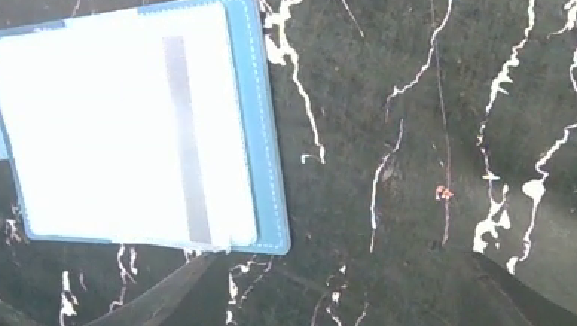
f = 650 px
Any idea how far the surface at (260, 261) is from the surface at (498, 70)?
12.9 cm
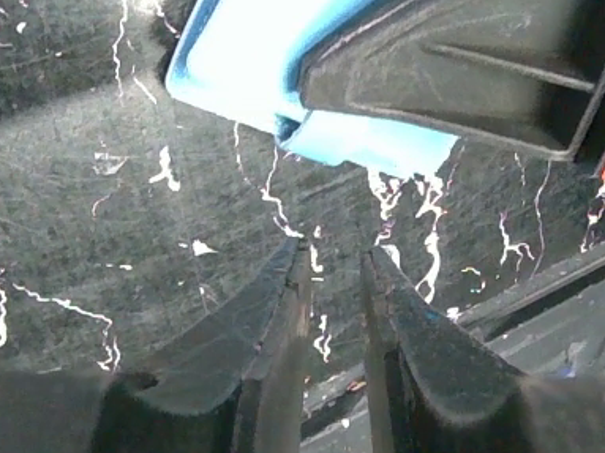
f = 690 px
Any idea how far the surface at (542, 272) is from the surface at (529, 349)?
6.0 cm
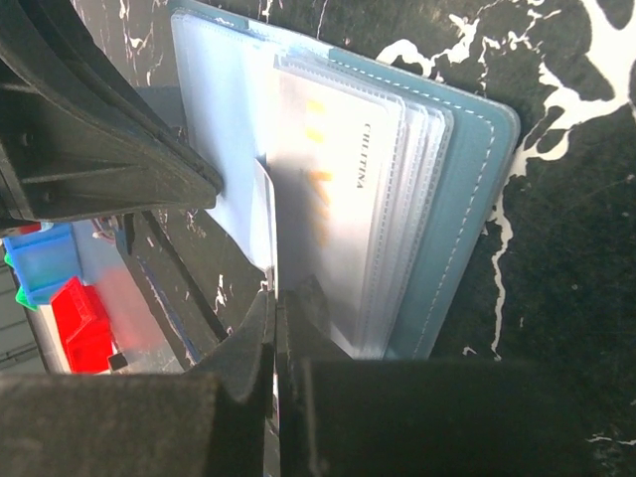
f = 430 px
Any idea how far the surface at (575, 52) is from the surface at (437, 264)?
5.5 cm
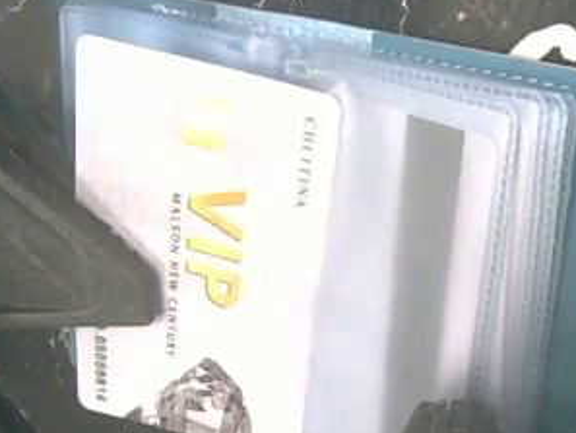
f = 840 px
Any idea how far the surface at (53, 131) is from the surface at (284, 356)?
11.2 cm
